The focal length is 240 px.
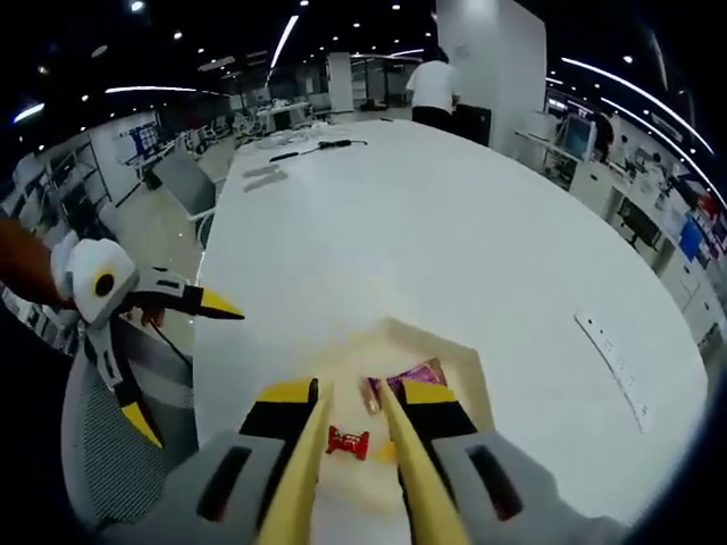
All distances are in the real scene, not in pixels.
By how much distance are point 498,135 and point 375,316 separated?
2.755m

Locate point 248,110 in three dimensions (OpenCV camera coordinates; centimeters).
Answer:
(-291.8, -432.5, 465.9)

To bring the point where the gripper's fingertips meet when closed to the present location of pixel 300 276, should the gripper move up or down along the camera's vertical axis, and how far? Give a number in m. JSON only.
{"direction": "up", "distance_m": 0.055}

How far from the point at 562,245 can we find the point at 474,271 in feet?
0.964

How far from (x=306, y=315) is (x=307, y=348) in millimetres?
52

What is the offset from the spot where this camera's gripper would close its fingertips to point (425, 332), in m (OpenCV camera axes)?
(0.062, 0.008, 0.131)

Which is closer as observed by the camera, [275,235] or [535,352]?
[535,352]

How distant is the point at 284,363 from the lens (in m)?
0.274

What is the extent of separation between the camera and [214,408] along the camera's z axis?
22.5cm

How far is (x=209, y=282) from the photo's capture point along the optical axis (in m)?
0.381

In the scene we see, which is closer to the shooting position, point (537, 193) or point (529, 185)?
point (537, 193)

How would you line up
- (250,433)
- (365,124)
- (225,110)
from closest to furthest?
(250,433)
(365,124)
(225,110)

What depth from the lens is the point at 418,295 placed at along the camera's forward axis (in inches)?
13.39

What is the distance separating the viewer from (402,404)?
80mm

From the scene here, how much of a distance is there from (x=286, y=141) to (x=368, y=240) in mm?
989

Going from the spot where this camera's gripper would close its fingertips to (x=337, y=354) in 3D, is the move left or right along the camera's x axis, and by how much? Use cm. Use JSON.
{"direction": "left", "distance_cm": 3.6}

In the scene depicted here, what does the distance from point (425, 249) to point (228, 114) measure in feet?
22.782

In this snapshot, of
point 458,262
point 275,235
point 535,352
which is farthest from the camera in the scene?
point 275,235

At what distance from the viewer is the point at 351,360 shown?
0.267 meters

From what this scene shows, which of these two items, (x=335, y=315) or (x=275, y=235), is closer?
(x=335, y=315)

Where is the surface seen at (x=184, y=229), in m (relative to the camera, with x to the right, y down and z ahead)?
(-1.950, -0.514, 2.114)

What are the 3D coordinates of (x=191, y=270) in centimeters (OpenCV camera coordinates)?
(-140.1, -4.3, 164.0)

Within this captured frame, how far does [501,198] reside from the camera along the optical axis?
55.6 cm

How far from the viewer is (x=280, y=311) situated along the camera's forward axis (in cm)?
33.1

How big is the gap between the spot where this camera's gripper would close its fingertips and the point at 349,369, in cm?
14.6

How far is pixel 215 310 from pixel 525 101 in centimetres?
331.6

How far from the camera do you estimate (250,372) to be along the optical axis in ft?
0.864
